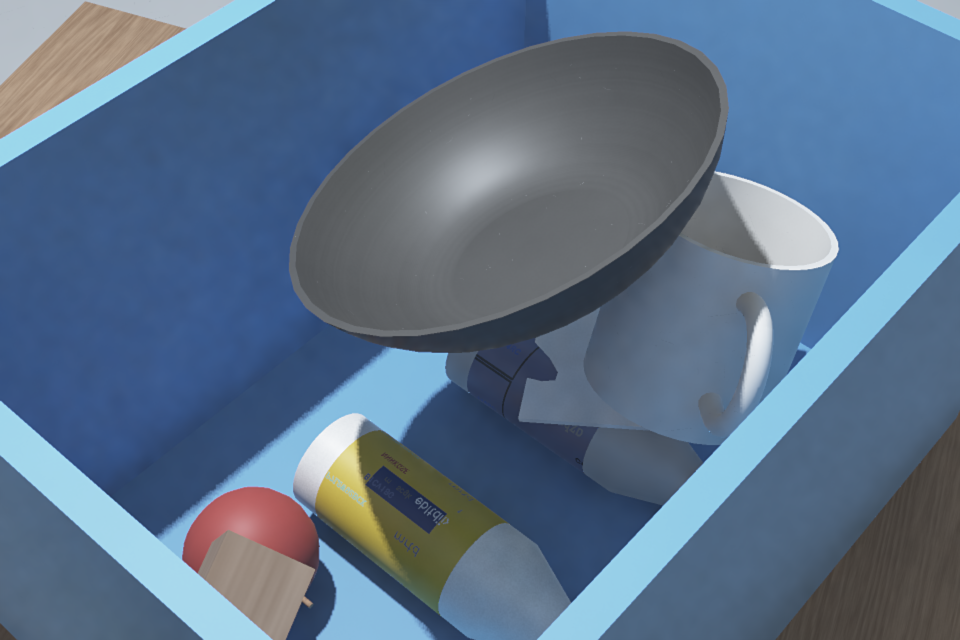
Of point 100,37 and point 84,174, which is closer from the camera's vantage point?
point 84,174

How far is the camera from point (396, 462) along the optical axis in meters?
0.62

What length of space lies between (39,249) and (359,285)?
0.422 feet

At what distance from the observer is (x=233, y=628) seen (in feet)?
1.26

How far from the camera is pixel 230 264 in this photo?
2.133 feet

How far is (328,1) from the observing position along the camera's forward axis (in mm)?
607

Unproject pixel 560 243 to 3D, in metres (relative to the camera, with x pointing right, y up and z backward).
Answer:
(0.033, 0.031, -0.559)

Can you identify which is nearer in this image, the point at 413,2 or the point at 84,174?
the point at 84,174

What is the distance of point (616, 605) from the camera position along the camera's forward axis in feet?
1.28

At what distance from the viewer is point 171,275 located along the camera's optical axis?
620 millimetres

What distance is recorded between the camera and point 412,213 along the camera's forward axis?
0.60 m

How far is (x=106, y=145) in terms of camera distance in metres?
0.55

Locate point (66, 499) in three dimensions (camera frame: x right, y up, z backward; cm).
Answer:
(-12.5, -5.4, -41.3)

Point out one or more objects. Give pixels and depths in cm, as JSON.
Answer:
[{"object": "block", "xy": [257, 581], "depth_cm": 54.5}, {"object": "mug", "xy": [709, 312], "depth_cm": 54.7}]

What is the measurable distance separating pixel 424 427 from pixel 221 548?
17.8 centimetres

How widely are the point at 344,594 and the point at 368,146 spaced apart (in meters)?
0.21

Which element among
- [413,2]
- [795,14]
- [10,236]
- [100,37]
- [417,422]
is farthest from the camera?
[100,37]

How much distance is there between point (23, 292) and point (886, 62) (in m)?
0.38
